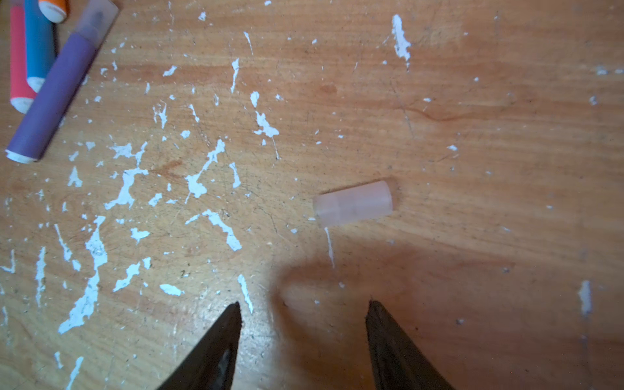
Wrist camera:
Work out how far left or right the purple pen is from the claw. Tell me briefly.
My estimate is 0.190 meters left.
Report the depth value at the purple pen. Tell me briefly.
I'd estimate 0.166 meters.
